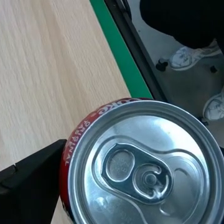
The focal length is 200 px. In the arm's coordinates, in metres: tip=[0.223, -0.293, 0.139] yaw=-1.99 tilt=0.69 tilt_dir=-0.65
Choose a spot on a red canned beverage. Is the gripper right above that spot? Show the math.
Red canned beverage: pixel (145, 164)
Spot straight below the gripper: (131, 149)
Error right in the image ≈ -0.002 m
Error up in the image ≈ -0.010 m
Image right, in the arm's axes = (cos(yaw), sin(yaw)) = (cos(-1.99), sin(-1.99)) = (-0.407, -0.913)
Image up, in the arm's axes = (-sin(yaw), cos(yaw)) = (0.913, -0.407)
Move = error right × image right + error up × image up = -0.002 × (-0.407, -0.913) + (-0.010) × (0.913, -0.407) = (-0.008, 0.006) m
New position = tip + move = (0.223, -0.293) + (-0.008, 0.006) = (0.215, -0.287) m
Distance to move = √((-0.008)² + 0.006²) = 0.010 m
Lined up (within 0.02 m)? 0.010 < 0.02, so yes
